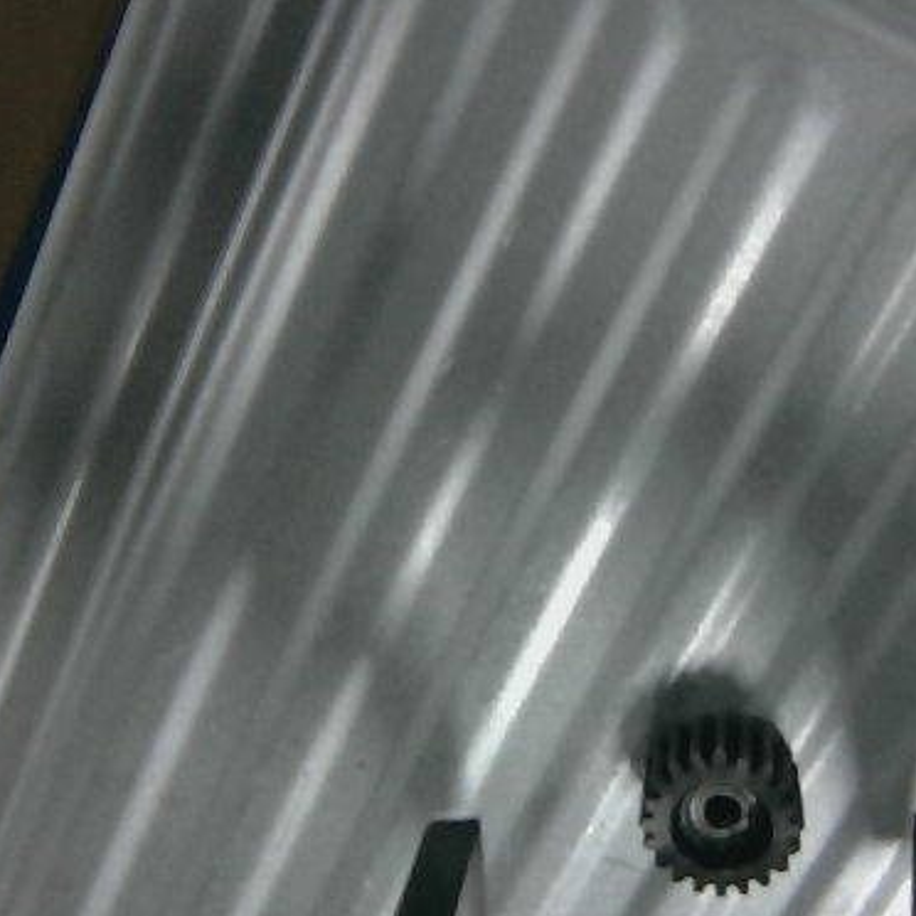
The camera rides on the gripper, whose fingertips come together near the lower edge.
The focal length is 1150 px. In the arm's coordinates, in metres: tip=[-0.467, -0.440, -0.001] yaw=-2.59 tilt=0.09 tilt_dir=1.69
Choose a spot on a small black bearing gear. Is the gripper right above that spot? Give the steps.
Small black bearing gear: pixel (722, 808)
Going straight down, the gripper lands at: (694, 875)
Gap right in the picture ≈ 0.003 m
Gap up in the picture ≈ 0.012 m
Picture right, in the arm's axes = (cos(yaw), sin(yaw)) = (cos(-2.59), sin(-2.59)) = (-0.852, -0.524)
Picture up, in the arm's axes = (-sin(yaw), cos(yaw)) = (0.524, -0.852)
Move = gap right * picture right + gap up * picture up = 0.003 * (-0.852, -0.524) + 0.012 * (0.524, -0.852) = (0.004, -0.012) m
Goal = tip + move = (-0.467, -0.440) + (0.004, -0.012) = (-0.463, -0.452) m
Length of the move = sqrt(0.004^2 + (-0.012)^2) = 0.013 m
Lined up (within 0.02 m)? 0.013 < 0.02, so yes
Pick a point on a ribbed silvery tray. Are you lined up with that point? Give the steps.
Ribbed silvery tray: pixel (557, 316)
Going straight down, the gripper lands at: (694, 875)
Gap right in the picture ≈ -0.016 m
Gap up in the picture ≈ 0.078 m
Picture right, in the arm's axes = (cos(yaw), sin(yaw)) = (cos(-2.59), sin(-2.59)) = (-0.852, -0.524)
Picture up, in the arm's axes = (-sin(yaw), cos(yaw)) = (0.524, -0.852)
Move = gap right * picture right + gap up * picture up = -0.016 * (-0.852, -0.524) + 0.078 * (0.524, -0.852) = (0.055, -0.058) m
Goal = tip + move = (-0.467, -0.440) + (0.055, -0.058) = (-0.412, -0.498) m
Length of the move = sqrt(0.055^2 + (-0.058)^2) = 0.080 m
Lined up (within 0.02 m)? 0.080 >= 0.02, so no
